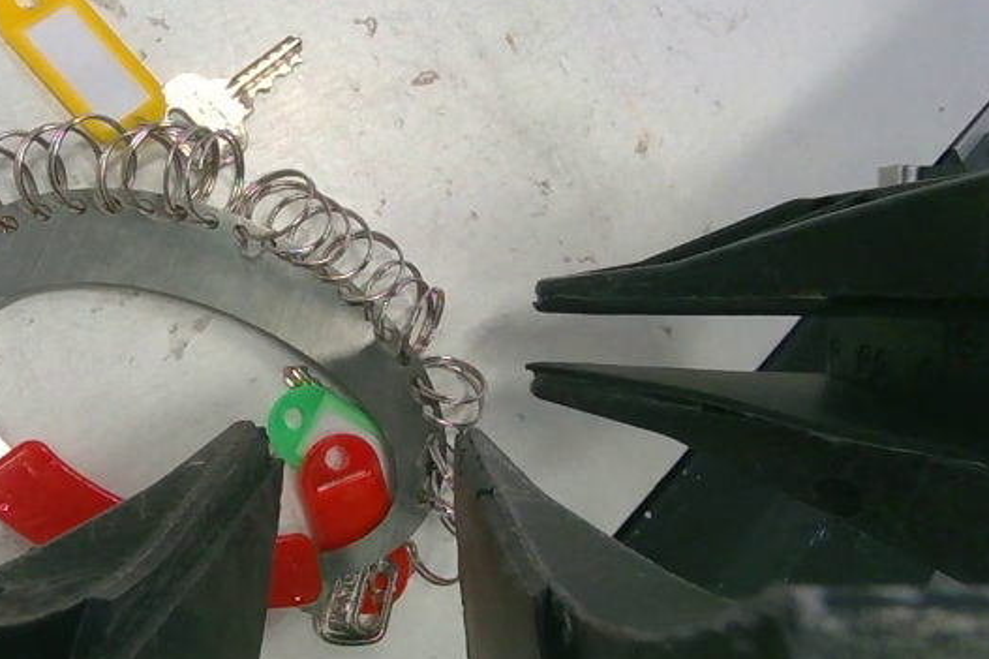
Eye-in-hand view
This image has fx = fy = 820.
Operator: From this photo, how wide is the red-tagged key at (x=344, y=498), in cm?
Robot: The red-tagged key at (x=344, y=498): about 2.3 cm.
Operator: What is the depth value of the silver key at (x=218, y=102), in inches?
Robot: 8.5 in or so.
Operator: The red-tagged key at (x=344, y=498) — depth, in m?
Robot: The red-tagged key at (x=344, y=498) sits about 0.211 m away.
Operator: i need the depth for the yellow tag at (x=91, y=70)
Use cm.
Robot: 20.0 cm from the camera.
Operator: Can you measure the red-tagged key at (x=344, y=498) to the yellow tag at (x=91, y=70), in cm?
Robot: roughly 12.5 cm
